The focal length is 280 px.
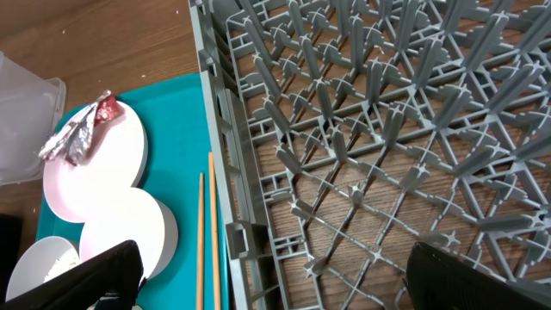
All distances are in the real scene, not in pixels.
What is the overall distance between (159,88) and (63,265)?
11.16 inches

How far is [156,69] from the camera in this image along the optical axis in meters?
0.456

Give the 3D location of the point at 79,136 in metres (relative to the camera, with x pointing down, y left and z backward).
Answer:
(-0.027, 0.297, -0.426)

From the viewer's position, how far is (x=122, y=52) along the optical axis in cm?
49.3

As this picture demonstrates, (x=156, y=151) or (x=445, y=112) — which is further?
(x=156, y=151)

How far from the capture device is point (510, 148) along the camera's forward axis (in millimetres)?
267

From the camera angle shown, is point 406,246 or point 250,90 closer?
point 406,246

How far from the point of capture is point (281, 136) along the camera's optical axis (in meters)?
0.340

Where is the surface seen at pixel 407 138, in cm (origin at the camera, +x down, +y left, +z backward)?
(-1.7, -14.5, -30.0)

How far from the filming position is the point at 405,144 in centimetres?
30.4

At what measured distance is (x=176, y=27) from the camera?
18.59 inches

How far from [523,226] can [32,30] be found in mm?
864

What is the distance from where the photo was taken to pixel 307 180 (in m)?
0.327

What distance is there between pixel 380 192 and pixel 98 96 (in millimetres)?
474

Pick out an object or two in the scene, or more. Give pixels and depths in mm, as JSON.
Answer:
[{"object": "chopsticks", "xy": [214, 232], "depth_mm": 340}]

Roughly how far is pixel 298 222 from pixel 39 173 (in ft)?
1.457

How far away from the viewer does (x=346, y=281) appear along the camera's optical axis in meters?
0.273
